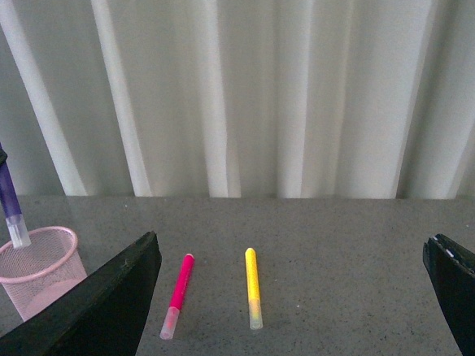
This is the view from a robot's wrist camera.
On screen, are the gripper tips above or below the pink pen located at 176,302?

The gripper tips appear above the pink pen located at 176,302 in the picture.

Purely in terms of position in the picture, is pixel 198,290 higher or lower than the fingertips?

In the picture, pixel 198,290 appears lower than the fingertips.

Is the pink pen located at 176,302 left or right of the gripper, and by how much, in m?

Lining my fingers up with the pink pen located at 176,302 takes a sideways move of 0.118 m to the left.

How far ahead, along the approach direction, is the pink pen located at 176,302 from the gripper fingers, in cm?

Depth-wise, along the approach, the pink pen located at 176,302 lies in front of the fingers by 19.9 cm.

